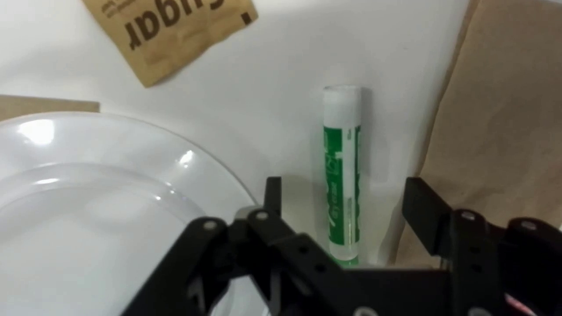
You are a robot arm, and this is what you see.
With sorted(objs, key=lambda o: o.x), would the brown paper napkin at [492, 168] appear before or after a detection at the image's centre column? after
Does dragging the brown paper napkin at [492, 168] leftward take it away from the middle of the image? no
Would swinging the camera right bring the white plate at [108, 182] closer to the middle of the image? no
